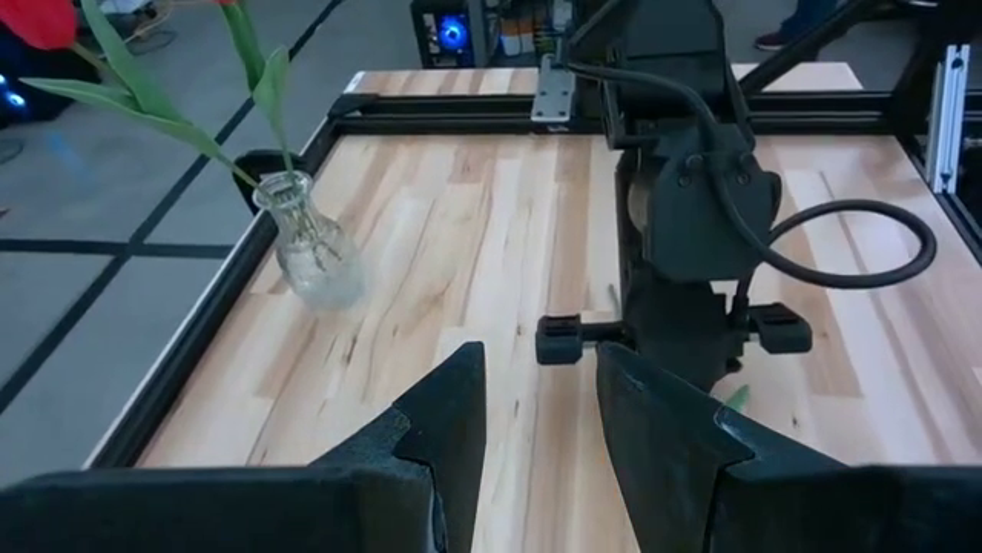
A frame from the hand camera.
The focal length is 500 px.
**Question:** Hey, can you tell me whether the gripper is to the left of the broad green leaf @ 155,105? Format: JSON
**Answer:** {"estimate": false}

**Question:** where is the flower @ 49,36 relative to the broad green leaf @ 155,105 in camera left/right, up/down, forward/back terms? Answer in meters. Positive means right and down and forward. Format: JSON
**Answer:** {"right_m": -0.016, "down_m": -0.016, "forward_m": -0.054}

